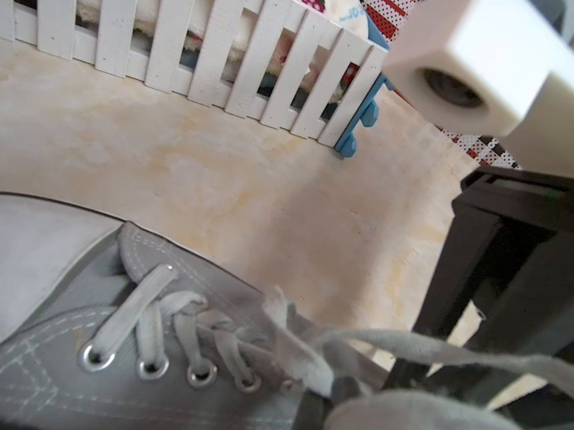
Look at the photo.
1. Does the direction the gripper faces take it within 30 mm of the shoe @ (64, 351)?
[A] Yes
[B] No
B
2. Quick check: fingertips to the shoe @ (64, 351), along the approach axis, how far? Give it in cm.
0.9 cm
